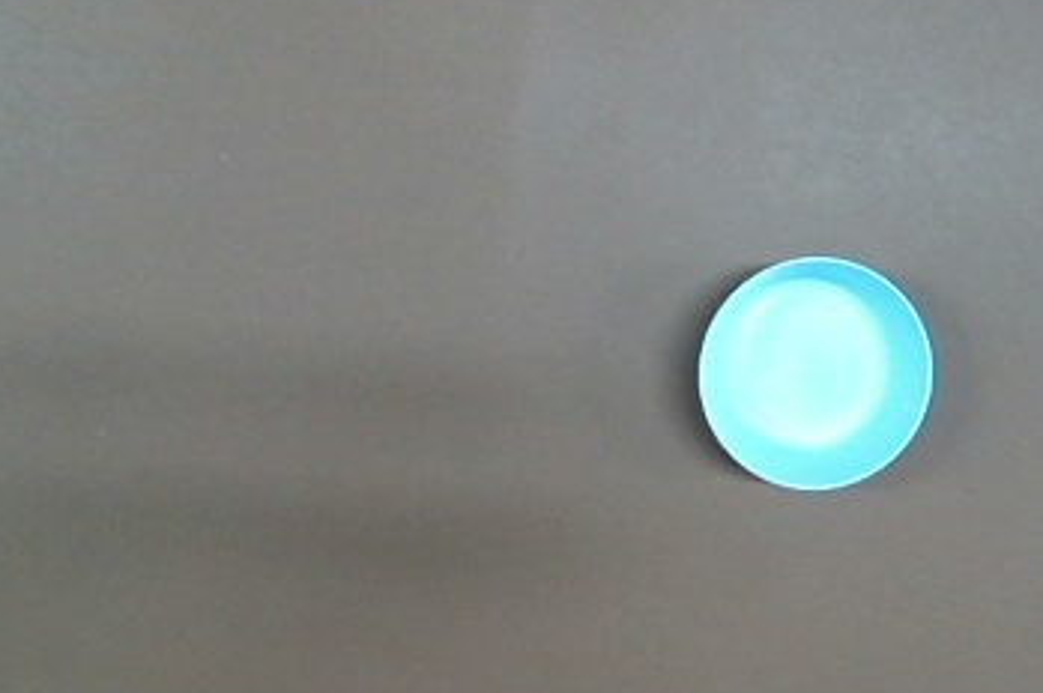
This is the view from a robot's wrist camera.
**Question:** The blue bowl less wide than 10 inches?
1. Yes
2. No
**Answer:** 1

